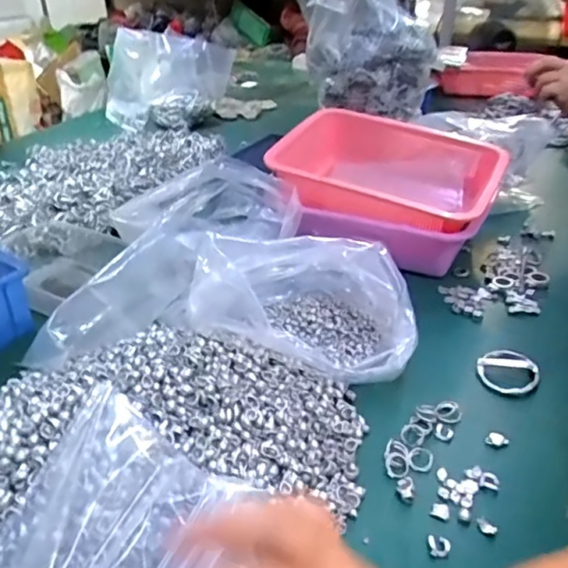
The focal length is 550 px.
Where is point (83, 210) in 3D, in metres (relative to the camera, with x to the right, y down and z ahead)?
(-0.310, -0.114, 0.856)

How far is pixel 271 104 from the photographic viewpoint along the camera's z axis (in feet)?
4.507

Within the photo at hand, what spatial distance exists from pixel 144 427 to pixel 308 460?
13.9 cm

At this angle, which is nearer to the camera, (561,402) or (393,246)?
(561,402)

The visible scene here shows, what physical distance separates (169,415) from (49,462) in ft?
0.324

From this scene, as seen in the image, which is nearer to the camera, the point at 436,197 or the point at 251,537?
the point at 251,537

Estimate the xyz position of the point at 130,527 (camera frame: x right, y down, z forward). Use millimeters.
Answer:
(-108, 172, 390)

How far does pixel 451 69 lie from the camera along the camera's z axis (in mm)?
1191

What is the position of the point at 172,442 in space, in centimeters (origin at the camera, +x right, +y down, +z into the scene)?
(-9.1, 12.8, 44.7)

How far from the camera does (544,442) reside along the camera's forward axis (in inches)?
19.32

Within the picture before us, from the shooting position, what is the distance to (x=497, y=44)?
1.225 meters

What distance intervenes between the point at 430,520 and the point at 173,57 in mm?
1168

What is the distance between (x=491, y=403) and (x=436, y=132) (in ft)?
1.347

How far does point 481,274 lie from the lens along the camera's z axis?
71.4cm

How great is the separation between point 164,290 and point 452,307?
1.175 feet

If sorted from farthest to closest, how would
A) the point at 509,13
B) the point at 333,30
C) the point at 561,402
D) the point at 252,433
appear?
the point at 509,13, the point at 333,30, the point at 561,402, the point at 252,433

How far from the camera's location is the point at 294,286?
2.211 ft

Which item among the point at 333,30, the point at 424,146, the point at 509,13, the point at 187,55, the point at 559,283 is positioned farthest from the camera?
the point at 509,13

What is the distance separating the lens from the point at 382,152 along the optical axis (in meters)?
0.832

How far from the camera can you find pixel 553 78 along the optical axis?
728 mm

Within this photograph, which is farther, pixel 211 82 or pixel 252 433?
pixel 211 82

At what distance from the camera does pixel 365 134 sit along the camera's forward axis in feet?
2.705

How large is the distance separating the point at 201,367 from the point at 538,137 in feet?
2.161
